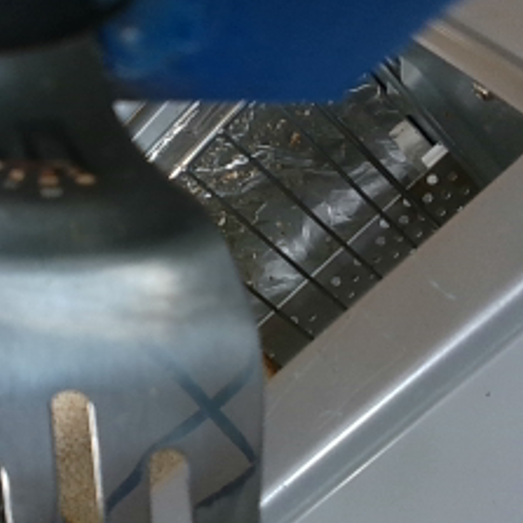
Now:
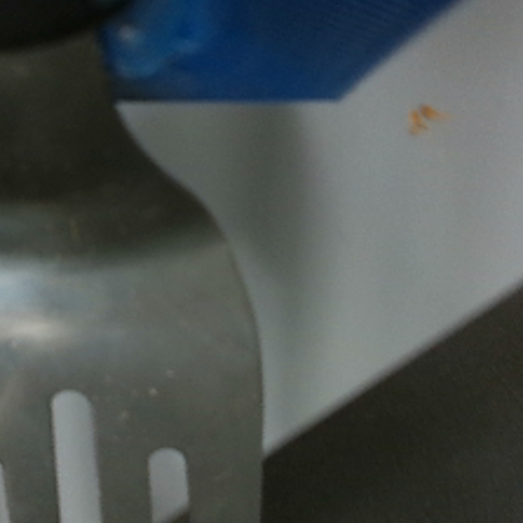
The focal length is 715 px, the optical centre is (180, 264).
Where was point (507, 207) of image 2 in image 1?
out of view
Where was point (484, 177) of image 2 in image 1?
out of view
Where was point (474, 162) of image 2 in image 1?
out of view
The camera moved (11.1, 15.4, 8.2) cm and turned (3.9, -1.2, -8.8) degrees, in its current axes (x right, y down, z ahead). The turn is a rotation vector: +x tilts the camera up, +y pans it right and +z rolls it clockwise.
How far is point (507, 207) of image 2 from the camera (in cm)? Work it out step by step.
In image 1: out of view, so can't triangulate
Estimated depth: about 13.0 cm
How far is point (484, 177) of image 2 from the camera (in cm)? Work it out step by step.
In image 1: out of view, so can't triangulate
Estimated depth: about 12.7 cm
